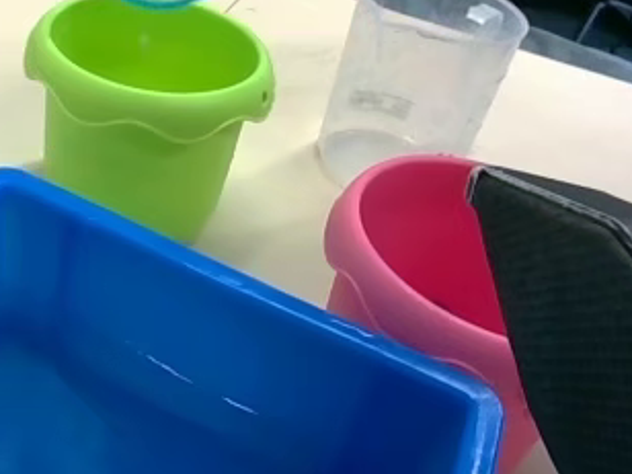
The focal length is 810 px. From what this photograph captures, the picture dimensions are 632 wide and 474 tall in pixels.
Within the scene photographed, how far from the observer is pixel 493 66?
453mm

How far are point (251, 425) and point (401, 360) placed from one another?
64 mm

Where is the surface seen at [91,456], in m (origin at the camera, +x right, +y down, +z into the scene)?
(-0.081, 0.079, 0.293)

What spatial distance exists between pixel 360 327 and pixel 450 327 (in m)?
0.03

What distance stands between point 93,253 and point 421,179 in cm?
14.2

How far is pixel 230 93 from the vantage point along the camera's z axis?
1.149 ft

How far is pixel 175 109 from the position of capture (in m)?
0.34

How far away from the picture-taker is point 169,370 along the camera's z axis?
0.30m

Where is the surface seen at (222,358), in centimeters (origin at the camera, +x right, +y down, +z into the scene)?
(-3.4, 4.2, 29.0)

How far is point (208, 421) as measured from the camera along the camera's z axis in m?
0.30

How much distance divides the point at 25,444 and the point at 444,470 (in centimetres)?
14.4

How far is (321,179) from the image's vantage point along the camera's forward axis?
50.3 cm

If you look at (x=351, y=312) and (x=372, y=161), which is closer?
(x=351, y=312)

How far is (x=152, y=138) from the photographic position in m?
0.35

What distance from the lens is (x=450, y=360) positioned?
27.5 cm

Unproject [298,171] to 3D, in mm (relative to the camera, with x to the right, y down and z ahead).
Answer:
(-12, -41, 506)

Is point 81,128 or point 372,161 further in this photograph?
point 372,161

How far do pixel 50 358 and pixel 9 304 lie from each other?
0.087 ft

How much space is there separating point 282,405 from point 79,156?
0.16 m

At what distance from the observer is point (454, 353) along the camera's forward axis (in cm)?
27.4
